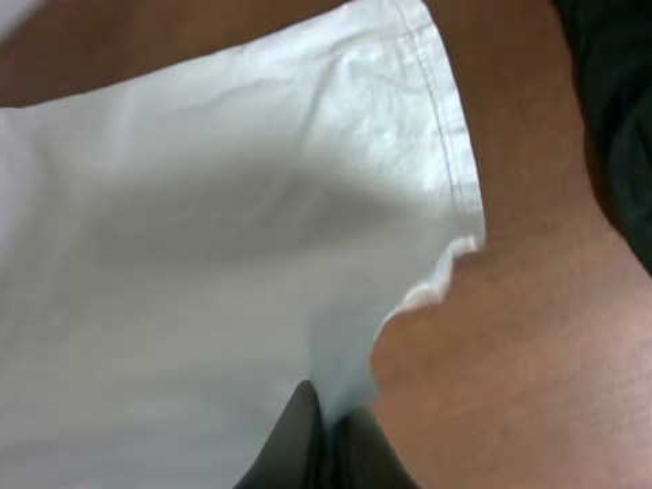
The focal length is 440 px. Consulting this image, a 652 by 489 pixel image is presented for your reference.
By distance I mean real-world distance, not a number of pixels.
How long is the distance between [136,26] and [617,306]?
47.0cm

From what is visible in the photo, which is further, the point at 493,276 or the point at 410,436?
the point at 410,436

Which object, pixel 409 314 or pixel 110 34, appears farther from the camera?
pixel 110 34

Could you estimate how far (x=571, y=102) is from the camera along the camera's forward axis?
313 mm

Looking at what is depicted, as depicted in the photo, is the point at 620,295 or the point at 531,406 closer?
the point at 620,295

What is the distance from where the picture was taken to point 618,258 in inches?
12.24

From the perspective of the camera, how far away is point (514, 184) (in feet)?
1.07

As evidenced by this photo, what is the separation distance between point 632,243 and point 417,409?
0.659ft

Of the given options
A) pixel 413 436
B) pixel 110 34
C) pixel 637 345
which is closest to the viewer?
pixel 637 345

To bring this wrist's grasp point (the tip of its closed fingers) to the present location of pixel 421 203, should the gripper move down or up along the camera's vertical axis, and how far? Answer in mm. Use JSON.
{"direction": "up", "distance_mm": 66}

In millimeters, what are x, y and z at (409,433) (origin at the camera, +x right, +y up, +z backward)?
(68, -155, -360)

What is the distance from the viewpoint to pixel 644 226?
30.2 cm

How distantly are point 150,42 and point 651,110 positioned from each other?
410 mm

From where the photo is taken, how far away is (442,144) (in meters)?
0.33

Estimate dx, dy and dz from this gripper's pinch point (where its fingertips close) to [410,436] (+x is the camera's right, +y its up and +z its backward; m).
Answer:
(0.070, -0.123, -0.265)

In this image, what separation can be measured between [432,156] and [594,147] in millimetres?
112

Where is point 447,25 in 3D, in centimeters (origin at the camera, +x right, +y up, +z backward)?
(9.2, 16.7, -33.2)

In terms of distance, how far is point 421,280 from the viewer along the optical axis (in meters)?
0.34

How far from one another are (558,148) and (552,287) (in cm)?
10.1

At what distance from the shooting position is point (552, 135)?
0.32m

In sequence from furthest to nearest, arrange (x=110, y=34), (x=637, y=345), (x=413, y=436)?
1. (x=110, y=34)
2. (x=413, y=436)
3. (x=637, y=345)

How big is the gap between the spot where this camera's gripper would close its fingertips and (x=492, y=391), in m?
0.29

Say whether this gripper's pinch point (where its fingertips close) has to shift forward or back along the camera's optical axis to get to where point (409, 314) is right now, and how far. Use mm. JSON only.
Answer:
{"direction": "forward", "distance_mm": 259}

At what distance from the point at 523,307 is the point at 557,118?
0.14m

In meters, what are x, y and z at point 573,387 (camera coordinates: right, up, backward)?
(0.184, -0.106, -0.325)

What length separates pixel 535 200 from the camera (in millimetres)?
323

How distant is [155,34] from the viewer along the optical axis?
15.89 inches
